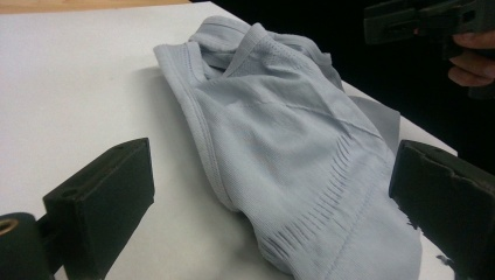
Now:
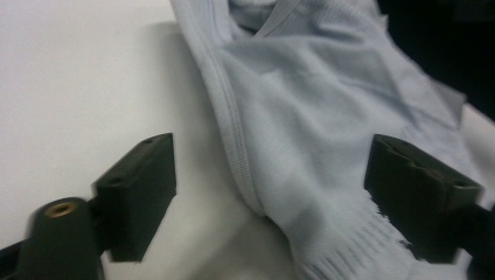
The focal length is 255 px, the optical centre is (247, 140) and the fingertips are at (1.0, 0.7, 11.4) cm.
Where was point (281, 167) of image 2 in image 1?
[244, 172]
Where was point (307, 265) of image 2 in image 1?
[265, 238]
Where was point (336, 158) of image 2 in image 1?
[286, 162]
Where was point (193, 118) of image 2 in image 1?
[176, 142]
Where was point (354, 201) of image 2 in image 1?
[302, 194]
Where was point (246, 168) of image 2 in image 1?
[218, 173]
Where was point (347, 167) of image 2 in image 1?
[295, 169]
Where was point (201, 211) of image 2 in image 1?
[186, 213]
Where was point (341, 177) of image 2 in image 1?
[291, 177]
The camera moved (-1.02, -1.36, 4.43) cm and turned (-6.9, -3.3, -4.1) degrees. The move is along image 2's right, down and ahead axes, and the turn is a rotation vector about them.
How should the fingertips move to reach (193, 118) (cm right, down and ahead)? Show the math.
In image 1: (176, 142)
Lens distortion: small
Without the rotation = (176, 142) rotated by (6.9, 3.3, 4.1) degrees = (192, 107)
Disparity in y = 107 - 118 = -11 px
Pixels from centre = 107 - 140 = -33 px
Depth = (focal length * move down - pixels from centre * move ahead) / disparity = (255 * (-1.36) - (-33) * 4.43) / (-11) = (-346.8 - (-146.19)) / (-11) = -200.61 / (-11) = 18.2 cm
Right of the camera = (x - centre x) * depth / focal length = (193 - 247) * 18.2 / 255 = -3.9 cm
Down from the camera = (y - centre y) * depth / focal length = (118 - 140) * 18.2 / 255 = -1.6 cm
From the fingertips = (right, down, depth) - fingertips = (-3.9, -1.6, 18.2) - (1.0, 0.7, 11.4) = (-4.9, -2.3, 6.8) cm
Between the fingers? no
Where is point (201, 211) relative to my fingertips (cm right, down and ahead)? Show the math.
In image 1: (186, 213)
Lens distortion: small
Without the rotation = (186, 213) rotated by (6.9, 3.3, 4.1) degrees = (199, 176)
Disparity in y = 176 - 211 = -35 px
Pixels from centre = 176 - 140 = 36 px
Depth = (focal length * move down - pixels from centre * move ahead) / disparity = (255 * (-1.36) - 36 * 4.43) / (-35) = (-346.8 - 159.48) / (-35) = -506.28 / (-35) = 14.5 cm
Right of the camera = (x - centre x) * depth / focal length = (201 - 247) * 14.5 / 255 = -2.6 cm
Down from the camera = (y - centre y) * depth / focal length = (211 - 140) * 14.5 / 255 = 4.0 cm
From the fingertips = (right, down, depth) - fingertips = (-2.6, 4.0, 14.5) - (1.0, 0.7, 11.4) = (-3.6, 3.3, 3.1) cm
Between the fingers? no
